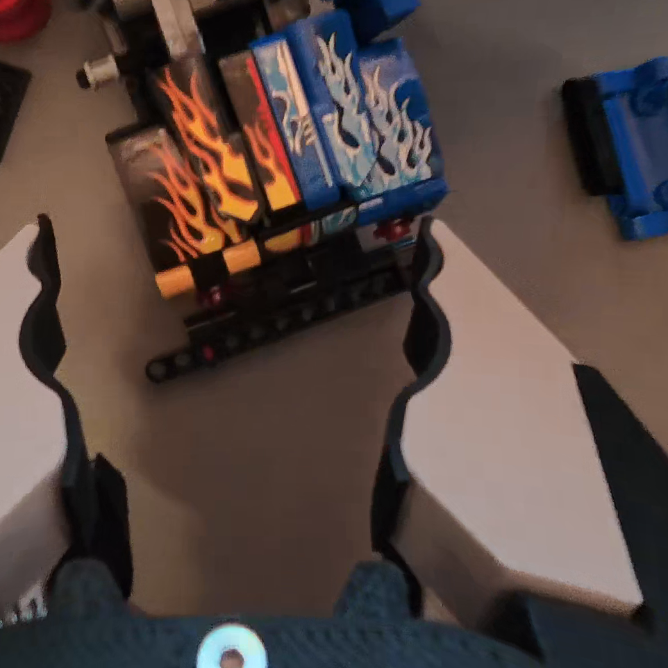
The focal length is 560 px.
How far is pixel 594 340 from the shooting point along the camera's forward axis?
204 mm

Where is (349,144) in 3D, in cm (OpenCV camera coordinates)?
(0.2, -4.2, 12.1)

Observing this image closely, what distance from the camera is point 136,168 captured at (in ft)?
0.384

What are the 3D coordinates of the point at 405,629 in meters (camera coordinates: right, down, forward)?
(0.006, 0.027, 0.056)

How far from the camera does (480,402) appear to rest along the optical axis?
0.284 feet

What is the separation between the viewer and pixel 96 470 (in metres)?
0.168

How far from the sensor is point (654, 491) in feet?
0.258

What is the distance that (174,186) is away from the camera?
0.390ft

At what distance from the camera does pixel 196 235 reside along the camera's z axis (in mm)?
122

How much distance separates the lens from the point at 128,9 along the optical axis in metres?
0.111

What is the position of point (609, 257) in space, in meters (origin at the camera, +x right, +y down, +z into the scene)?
(0.088, -0.027, 0.204)

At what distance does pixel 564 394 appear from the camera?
90 millimetres
